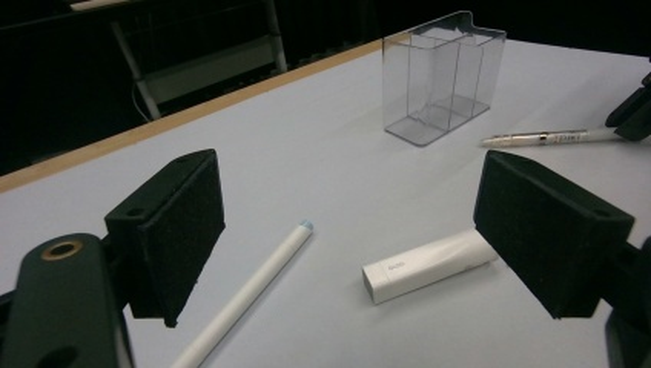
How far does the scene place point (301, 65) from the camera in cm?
271.4

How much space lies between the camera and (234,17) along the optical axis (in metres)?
2.03

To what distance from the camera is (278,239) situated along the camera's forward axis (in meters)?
0.27

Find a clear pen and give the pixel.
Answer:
[542,138]

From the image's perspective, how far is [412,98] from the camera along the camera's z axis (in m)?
0.33

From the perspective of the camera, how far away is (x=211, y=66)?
1.81 metres

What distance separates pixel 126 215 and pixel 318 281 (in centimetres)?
18.3

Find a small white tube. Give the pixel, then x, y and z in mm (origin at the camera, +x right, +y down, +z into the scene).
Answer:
(426,266), at (65, 53, 214)

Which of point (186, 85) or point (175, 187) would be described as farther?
point (186, 85)

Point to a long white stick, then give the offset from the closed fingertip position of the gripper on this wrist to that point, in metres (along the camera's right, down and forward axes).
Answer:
[251, 295], offset (-0.060, 0.074, 0.115)

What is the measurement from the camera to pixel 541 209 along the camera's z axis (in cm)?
7.8

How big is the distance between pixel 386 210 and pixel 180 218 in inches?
8.82

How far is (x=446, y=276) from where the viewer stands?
21.9 centimetres

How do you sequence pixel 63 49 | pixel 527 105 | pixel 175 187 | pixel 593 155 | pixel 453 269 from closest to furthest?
pixel 175 187
pixel 453 269
pixel 593 155
pixel 527 105
pixel 63 49

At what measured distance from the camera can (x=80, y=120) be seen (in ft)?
5.56

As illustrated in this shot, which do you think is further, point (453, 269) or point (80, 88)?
point (80, 88)

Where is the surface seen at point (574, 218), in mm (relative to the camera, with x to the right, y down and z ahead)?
(52, 7, 69)

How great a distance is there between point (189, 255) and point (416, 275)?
0.536ft

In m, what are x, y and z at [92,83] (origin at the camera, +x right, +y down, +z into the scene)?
(-1.143, -0.496, 1.625)

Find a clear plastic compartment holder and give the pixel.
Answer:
(441, 72)

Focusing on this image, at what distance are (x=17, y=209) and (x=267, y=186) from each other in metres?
0.27
